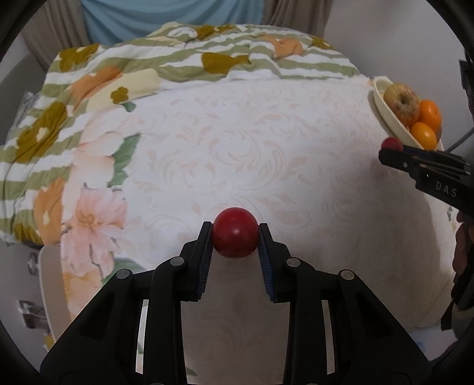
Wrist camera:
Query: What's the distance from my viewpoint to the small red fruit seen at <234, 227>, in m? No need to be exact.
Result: About 0.10 m
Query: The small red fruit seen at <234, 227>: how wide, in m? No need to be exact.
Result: About 0.03 m
